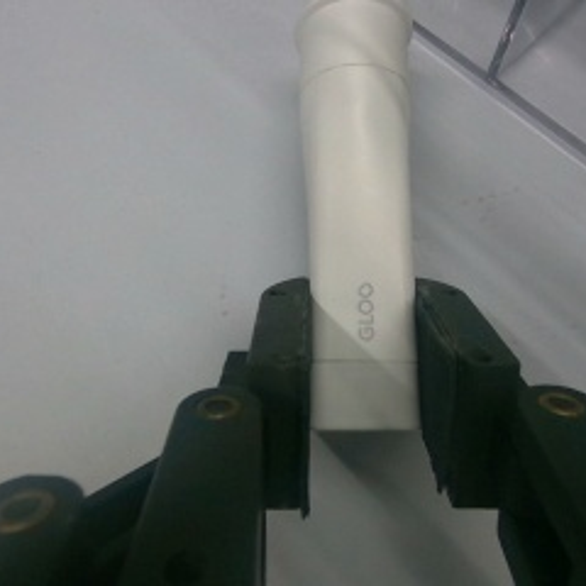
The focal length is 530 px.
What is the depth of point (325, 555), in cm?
10.4
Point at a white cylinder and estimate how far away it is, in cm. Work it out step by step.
Position in the image: (352, 30)
Edge pixels: (309, 215), (409, 214)
Size in pixels = √((409 - 309)² + (215 - 214)²) = 100 px
Physical size ≈ 1.7 cm
Depth = focal length · physical size / size in pixels = 530 · 1.7 / 100 = 9.0 cm
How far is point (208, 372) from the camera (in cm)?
11.4
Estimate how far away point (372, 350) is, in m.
0.086
